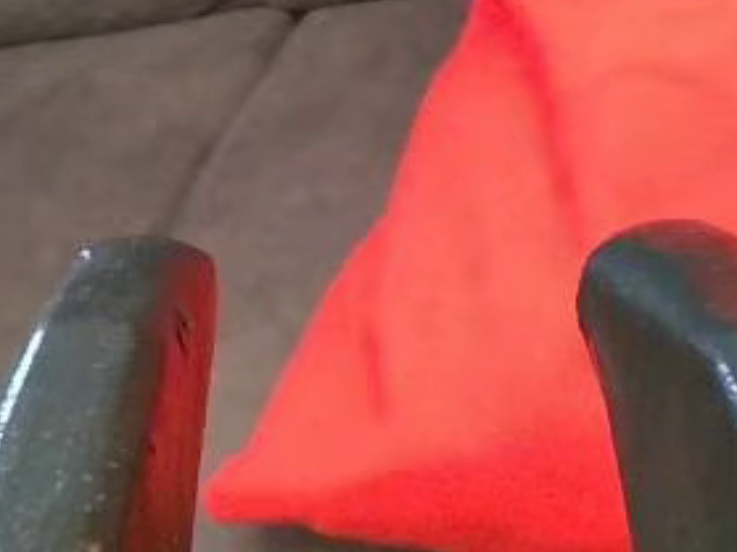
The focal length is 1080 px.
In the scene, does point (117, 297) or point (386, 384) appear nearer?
point (117, 297)

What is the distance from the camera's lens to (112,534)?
60mm

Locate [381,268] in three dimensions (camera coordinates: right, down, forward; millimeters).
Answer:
(4, -3, 377)

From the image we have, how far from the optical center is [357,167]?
21.10 inches

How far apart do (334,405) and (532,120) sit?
0.12 meters

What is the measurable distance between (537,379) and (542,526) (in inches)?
1.63

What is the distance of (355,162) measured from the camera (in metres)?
0.54

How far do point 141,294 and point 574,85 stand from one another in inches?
11.10

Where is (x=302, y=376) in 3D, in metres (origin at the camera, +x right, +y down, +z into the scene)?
(-0.025, 0.036, 0.395)

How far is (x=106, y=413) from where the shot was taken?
6.6 cm

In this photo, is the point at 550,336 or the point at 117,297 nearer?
the point at 117,297

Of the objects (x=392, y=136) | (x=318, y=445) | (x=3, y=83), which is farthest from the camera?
(x=3, y=83)

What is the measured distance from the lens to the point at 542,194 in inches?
13.14

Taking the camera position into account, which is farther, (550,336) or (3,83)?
(3,83)

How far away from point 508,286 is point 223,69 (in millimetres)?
400

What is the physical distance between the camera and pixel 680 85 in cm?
32.4

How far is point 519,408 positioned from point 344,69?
35.3 centimetres

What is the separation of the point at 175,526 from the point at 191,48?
652 mm

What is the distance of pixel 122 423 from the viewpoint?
0.07 m

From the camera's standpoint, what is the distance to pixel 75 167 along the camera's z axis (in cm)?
62.9

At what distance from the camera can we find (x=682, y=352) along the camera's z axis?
80mm

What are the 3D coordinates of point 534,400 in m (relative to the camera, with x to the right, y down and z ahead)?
(0.046, 0.034, 0.301)

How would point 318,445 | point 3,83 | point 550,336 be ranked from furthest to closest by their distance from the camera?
point 3,83 → point 318,445 → point 550,336
